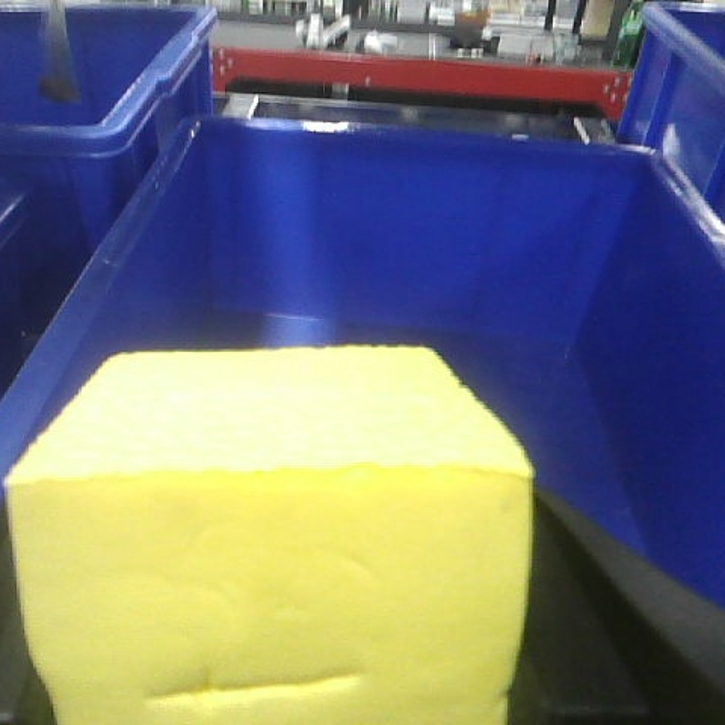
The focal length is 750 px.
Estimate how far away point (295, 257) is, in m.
0.619
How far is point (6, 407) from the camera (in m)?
0.302
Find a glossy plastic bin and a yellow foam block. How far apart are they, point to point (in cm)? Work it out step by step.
Glossy plastic bin: at (692, 104), depth: about 78.6 cm
Yellow foam block: at (277, 536), depth: about 7.6 cm
Difference in the image plane: about 50.9 cm
Depth difference = 78.6 - 7.6 = 71.0 cm
Distance = sqrt(difference in the image plane^2 + depth difference^2) = sqrt(50.9^2 + 71.0^2) = 87.4 cm
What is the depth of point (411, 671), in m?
0.082
